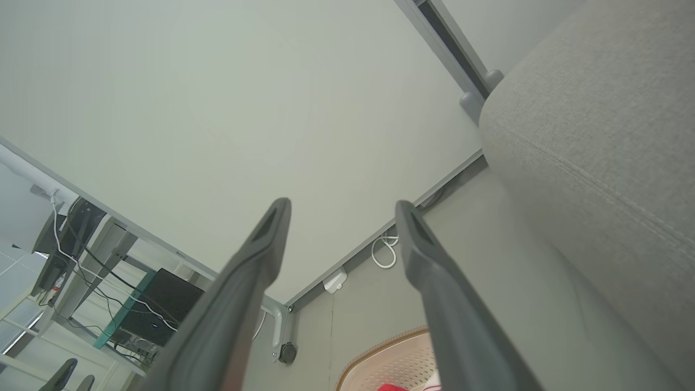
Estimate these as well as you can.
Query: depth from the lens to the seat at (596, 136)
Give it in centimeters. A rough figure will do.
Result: 22 cm.
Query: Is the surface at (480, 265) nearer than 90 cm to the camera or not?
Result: Yes.
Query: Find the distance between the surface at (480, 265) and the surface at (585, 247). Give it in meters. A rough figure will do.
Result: 0.40 m.
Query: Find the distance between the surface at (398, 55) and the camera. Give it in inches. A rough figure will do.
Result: 25 in.
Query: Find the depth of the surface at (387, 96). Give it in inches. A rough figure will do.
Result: 26 in.
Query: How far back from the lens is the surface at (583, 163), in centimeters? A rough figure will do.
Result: 23 cm.
